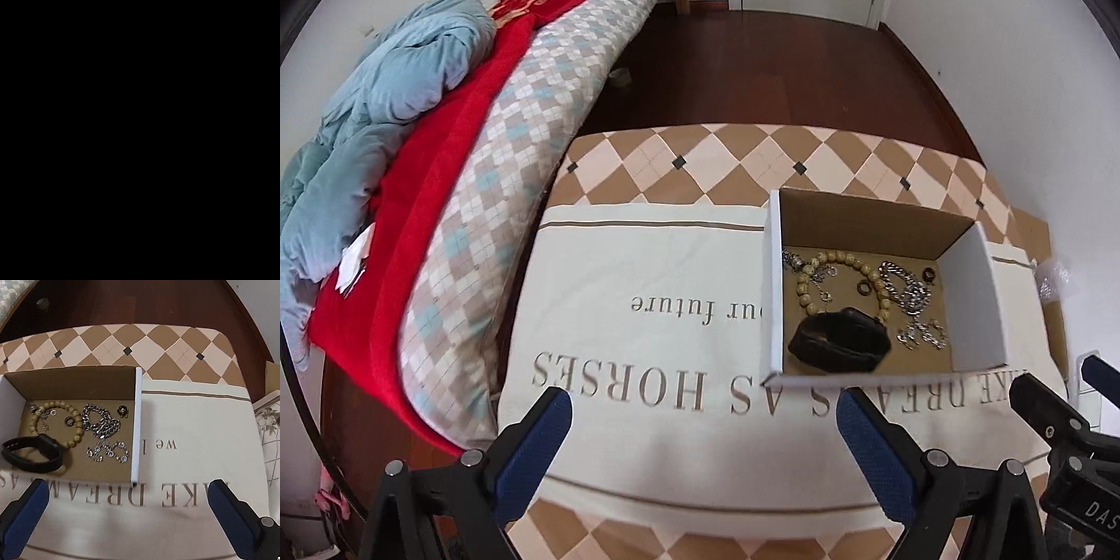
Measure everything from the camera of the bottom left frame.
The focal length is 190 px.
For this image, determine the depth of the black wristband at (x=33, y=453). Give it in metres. It's about 0.23 metres away.
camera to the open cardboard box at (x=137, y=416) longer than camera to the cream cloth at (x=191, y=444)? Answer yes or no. No.
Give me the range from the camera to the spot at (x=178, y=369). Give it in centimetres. Looks like 28 centimetres.
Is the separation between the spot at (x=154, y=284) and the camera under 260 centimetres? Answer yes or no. Yes.
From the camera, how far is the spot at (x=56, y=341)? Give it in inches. Looks like 12 inches.
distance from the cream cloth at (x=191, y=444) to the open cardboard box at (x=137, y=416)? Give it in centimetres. Estimated: 10 centimetres.
